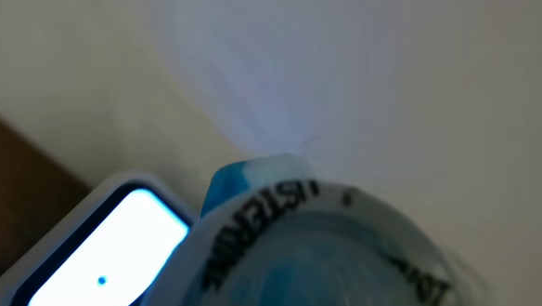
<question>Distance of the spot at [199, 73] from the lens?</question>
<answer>18.5 cm</answer>
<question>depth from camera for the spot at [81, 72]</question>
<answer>18.6 cm</answer>
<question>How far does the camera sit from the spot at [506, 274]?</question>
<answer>26.8 cm</answer>
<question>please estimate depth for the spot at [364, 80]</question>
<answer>18.5 cm</answer>
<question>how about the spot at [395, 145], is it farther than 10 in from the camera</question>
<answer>no</answer>
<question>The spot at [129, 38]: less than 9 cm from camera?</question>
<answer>no</answer>
